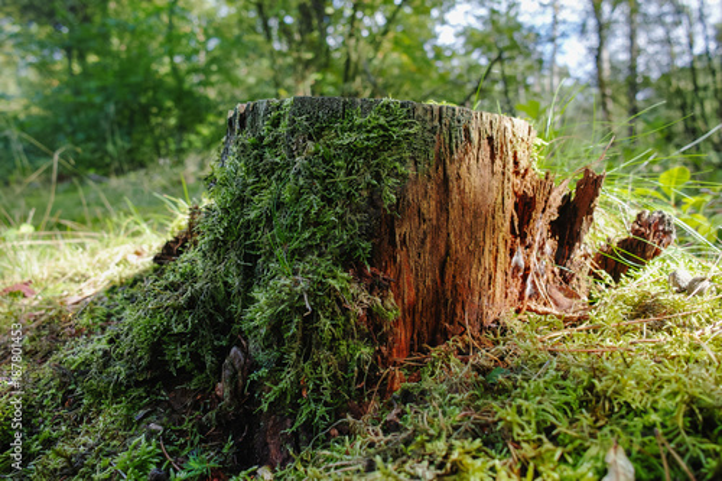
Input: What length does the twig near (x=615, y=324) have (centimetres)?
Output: Approximately 17.0cm
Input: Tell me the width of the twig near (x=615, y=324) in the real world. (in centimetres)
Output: Approximately 0.4cm
